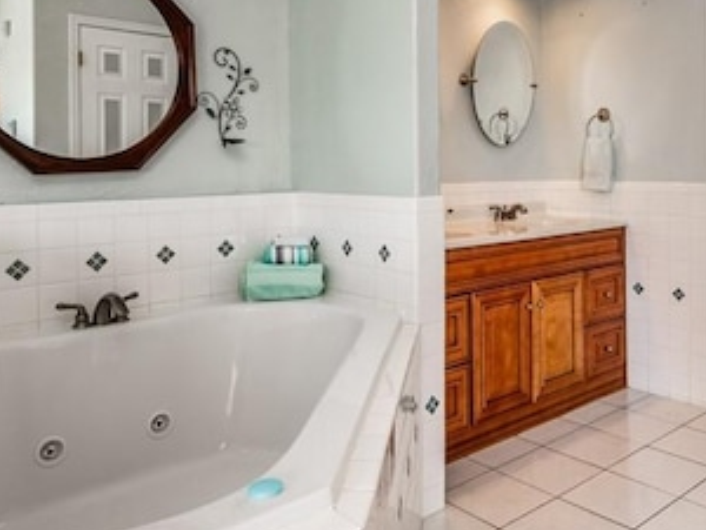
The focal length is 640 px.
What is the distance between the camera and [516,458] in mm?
2525

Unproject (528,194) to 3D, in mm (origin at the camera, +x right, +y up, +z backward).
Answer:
(977, 391, -3386)

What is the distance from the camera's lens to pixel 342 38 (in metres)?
2.22

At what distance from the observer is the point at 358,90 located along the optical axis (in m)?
2.17

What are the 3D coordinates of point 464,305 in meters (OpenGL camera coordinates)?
(0.45, -0.15, -2.47)

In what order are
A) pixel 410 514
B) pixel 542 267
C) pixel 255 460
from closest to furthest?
pixel 410 514
pixel 255 460
pixel 542 267

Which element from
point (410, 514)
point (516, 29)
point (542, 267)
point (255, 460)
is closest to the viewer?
point (410, 514)

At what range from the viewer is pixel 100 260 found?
2.27m

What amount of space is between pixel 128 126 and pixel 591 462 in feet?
6.78

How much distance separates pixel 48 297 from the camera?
7.22 ft

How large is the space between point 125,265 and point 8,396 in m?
0.50

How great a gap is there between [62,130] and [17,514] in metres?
1.09

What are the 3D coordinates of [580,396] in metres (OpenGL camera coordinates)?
(1.08, -0.61, -2.95)

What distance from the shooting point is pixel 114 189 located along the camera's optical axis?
2.30 metres

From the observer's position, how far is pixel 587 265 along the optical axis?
2.89 metres

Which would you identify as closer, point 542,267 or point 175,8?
point 175,8

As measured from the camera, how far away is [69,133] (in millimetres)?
2184

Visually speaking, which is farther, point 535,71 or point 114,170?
point 535,71

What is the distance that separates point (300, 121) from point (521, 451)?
1572mm

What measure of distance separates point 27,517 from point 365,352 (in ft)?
3.27

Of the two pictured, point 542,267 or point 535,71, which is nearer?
point 542,267

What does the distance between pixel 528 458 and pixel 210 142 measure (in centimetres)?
170

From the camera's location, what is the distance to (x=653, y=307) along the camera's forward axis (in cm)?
301
